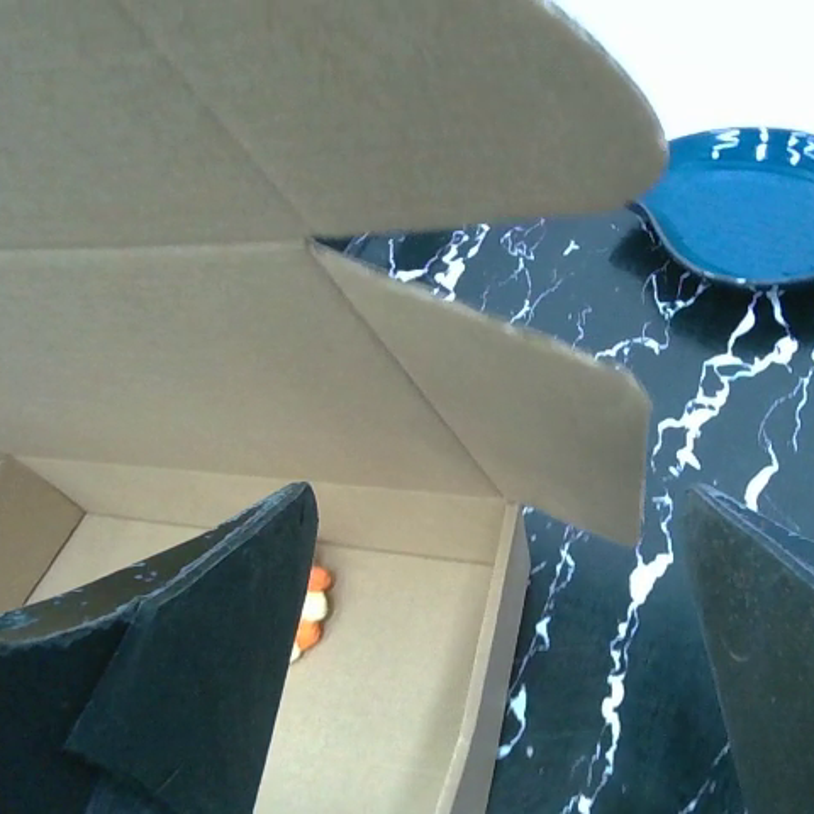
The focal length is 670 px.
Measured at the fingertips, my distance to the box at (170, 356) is 9.4cm.
